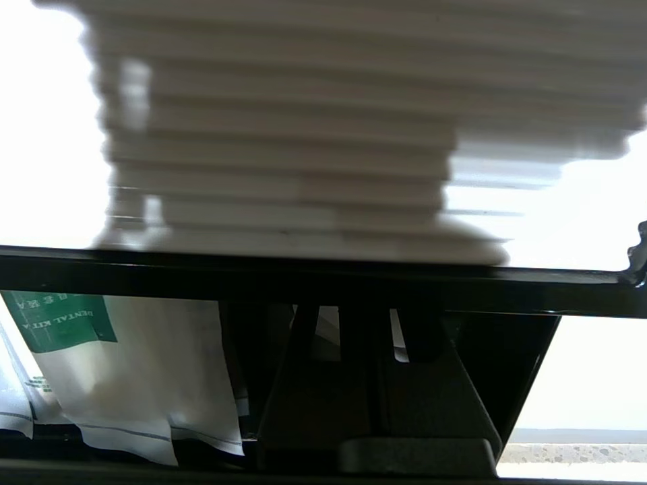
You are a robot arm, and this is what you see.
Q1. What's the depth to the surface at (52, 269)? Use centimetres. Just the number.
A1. 7

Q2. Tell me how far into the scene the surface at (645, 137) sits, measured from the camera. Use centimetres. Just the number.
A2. 7

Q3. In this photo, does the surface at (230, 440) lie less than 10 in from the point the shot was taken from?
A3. yes

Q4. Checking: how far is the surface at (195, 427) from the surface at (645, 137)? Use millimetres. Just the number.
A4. 157

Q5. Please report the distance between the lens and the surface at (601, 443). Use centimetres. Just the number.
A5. 22

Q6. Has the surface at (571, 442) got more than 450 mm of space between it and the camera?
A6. no

